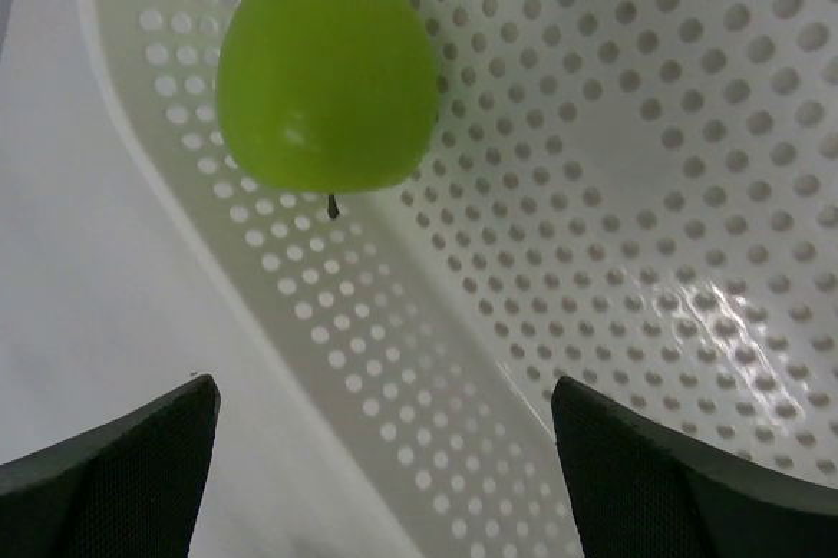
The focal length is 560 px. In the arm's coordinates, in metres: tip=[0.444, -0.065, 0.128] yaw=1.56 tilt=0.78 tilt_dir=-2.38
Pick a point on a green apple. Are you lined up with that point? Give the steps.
Green apple: at (329, 86)
Spot straight below the gripper: (532, 300)
Error right in the picture ≈ -0.045 m
Error up in the picture ≈ 0.081 m
Picture right, in the arm's axes = (cos(yaw), sin(yaw)) = (cos(1.56), sin(1.56)) = (0.011, 1.000)
Picture up, in the arm's axes = (-sin(yaw), cos(yaw)) = (-1.000, 0.011)
Move = error right × picture right + error up × picture up = -0.045 × (0.011, 1.000) + 0.081 × (-1.000, 0.011) = (-0.081, -0.044) m
Goal = tip + move = (0.444, -0.065) + (-0.081, -0.044) = (0.363, -0.109) m
Length of the move = √((-0.081)² + (-0.044)²) = 0.092 m
Lined up (within 0.02 m)? 0.092 ≥ 0.02, so no
